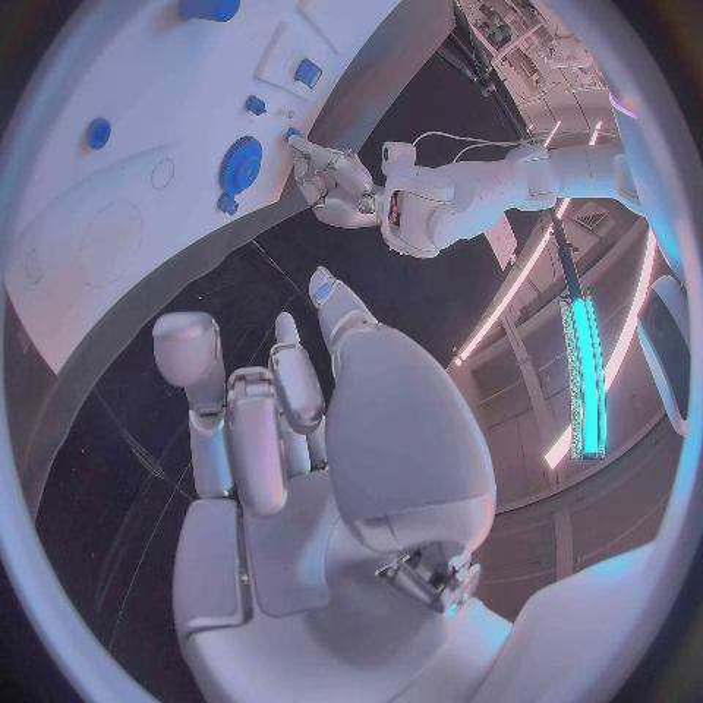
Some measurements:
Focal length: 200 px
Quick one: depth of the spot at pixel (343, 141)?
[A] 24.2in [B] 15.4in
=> [B] 15.4in
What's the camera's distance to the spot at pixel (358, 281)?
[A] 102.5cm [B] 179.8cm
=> [A] 102.5cm
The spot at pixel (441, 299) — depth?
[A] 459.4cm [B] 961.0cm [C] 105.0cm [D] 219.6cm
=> [C] 105.0cm
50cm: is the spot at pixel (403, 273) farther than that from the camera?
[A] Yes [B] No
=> [A] Yes
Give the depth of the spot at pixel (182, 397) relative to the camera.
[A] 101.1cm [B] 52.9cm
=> [B] 52.9cm
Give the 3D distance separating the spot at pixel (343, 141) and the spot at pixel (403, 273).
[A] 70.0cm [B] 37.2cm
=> [A] 70.0cm
